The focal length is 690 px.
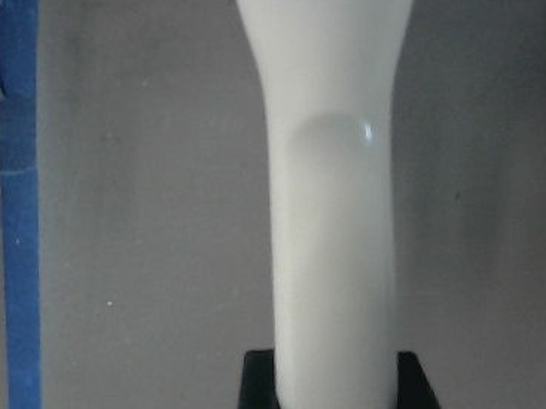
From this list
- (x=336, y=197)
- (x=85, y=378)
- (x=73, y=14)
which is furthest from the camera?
(x=85, y=378)

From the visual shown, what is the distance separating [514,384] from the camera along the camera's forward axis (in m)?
0.255

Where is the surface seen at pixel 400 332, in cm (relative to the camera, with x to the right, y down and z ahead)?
(4.3, 4.3, 23.8)

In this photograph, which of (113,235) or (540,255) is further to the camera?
(540,255)

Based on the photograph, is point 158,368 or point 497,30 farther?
point 158,368

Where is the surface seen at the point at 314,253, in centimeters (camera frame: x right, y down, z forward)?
(0.7, 0.9, 12.4)

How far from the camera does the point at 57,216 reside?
0.202 m

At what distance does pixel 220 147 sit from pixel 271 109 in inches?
3.05

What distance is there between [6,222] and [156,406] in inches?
3.16

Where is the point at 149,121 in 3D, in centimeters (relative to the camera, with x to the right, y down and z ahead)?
(-3.5, -2.4, 19.4)

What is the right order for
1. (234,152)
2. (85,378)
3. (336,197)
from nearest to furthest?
(336,197) → (234,152) → (85,378)

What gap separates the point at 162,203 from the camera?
205 millimetres

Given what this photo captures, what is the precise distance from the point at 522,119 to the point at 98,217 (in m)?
0.132

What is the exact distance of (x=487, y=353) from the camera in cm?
24.7

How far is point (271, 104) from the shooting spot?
0.408 feet

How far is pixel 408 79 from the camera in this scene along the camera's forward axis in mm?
200

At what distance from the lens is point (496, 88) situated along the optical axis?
8.09 inches

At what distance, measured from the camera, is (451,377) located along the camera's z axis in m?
0.249

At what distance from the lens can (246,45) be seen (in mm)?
189

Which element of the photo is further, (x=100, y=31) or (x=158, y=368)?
(x=158, y=368)

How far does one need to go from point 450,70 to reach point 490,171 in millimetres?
37

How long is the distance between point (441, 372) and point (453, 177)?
74 mm

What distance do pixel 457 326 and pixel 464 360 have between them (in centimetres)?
1.5
